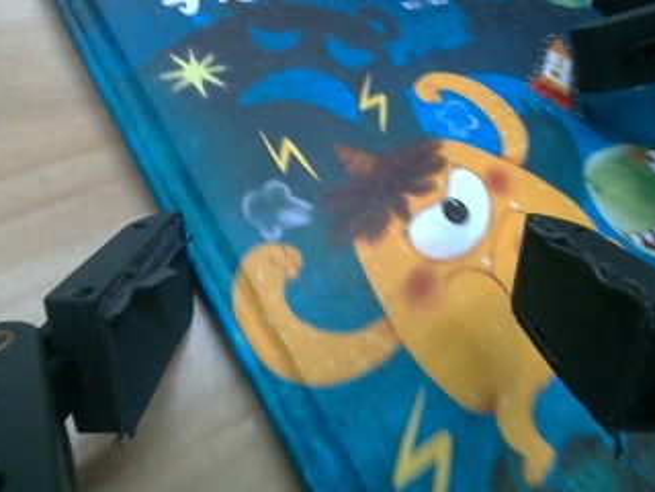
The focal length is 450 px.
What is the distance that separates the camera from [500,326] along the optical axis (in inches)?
4.75

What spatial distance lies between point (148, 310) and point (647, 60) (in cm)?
19.6

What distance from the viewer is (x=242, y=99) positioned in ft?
0.450

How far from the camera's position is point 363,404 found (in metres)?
0.099

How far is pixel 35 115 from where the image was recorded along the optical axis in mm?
125

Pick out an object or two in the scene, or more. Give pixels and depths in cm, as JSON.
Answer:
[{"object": "orange horned monster", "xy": [445, 255], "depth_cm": 12.9}]

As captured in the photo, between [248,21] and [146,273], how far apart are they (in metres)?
0.116

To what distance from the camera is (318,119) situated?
0.143m

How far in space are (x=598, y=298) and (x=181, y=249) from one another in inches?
3.16

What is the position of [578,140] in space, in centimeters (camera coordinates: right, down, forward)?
(10.1, -4.3, 17.9)

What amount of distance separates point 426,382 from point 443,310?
0.067 ft

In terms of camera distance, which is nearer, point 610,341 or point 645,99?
point 610,341

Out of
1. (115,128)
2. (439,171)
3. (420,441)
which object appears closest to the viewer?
(420,441)

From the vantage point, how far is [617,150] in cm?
18.2

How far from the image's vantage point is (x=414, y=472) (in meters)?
0.105

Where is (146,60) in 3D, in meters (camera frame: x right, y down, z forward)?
(-0.054, -0.056, 0.132)

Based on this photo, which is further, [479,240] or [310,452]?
[479,240]

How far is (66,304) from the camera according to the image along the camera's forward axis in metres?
0.064
